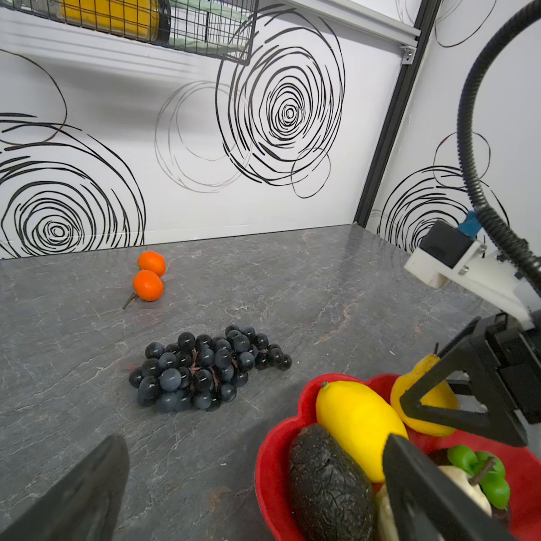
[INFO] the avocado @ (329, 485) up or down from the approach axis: down
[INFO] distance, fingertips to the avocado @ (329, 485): 148 millimeters
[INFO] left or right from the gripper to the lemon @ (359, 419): right
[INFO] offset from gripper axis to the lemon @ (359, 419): 82 millimeters to the right and 118 millimeters down
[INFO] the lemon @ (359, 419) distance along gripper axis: 103 millimeters
